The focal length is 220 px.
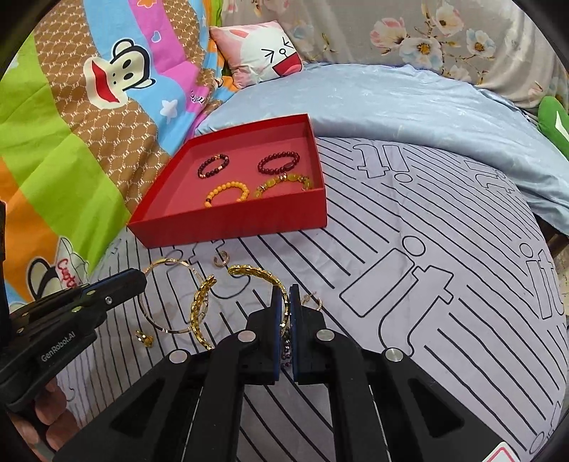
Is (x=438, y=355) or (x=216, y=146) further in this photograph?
(x=216, y=146)

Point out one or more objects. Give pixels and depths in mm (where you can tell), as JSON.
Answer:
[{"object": "blue blanket", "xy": [409, 102], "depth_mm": 384}, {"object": "gold trinket", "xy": [146, 339], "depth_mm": 169}, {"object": "small hoop", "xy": [313, 300]}, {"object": "cartoon quilt", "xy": [71, 141]}, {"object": "thick leafy gold bangle", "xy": [203, 306]}]

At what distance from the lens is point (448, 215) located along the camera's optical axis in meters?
0.205

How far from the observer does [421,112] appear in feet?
1.133

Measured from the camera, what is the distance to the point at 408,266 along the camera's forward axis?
0.179 m

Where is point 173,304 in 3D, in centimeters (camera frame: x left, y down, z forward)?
(11.5, 6.6, 19.9)

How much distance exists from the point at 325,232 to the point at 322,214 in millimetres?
21

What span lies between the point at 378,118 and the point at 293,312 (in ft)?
1.254

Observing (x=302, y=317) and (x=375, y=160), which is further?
(x=375, y=160)

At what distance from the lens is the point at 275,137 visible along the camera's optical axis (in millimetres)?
378

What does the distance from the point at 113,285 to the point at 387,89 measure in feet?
2.340

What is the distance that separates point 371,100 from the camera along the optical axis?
0.402m

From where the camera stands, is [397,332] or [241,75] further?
[241,75]

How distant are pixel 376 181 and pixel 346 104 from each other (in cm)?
25.2

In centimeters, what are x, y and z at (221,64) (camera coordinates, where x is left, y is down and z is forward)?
(24.7, -66.9, 62.3)

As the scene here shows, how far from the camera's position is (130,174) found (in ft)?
1.024

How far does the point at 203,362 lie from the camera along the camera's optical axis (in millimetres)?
69

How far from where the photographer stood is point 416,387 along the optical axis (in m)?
0.050
